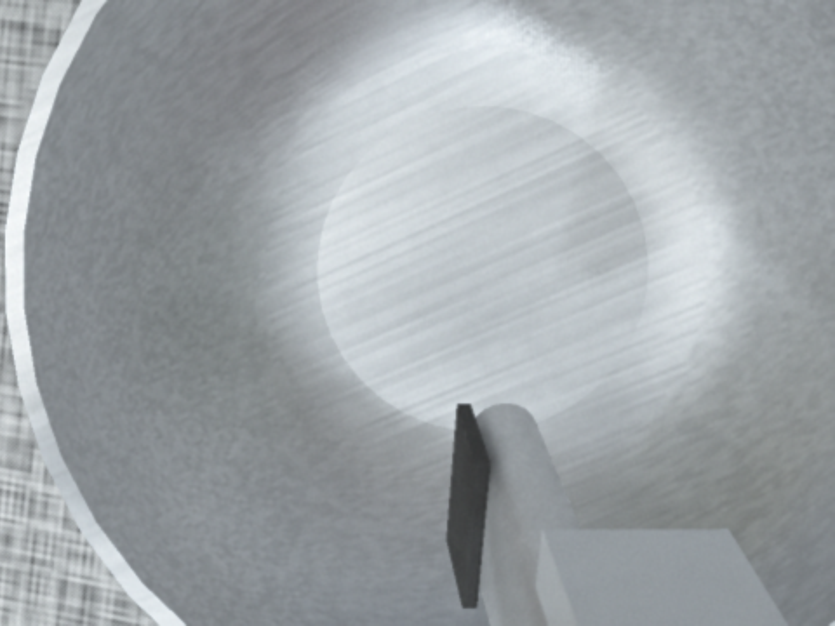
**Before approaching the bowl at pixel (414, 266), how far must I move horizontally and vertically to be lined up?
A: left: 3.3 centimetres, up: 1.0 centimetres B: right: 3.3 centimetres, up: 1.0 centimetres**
B

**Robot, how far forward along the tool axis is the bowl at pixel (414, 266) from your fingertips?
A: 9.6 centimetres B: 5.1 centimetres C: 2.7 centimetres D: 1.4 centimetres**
B

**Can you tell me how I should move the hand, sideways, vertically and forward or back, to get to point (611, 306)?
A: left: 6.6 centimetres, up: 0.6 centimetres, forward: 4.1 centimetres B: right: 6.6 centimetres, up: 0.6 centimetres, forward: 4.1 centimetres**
B

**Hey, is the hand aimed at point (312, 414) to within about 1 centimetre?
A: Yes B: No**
B

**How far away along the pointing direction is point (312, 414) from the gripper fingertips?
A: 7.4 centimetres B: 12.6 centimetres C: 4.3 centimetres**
C

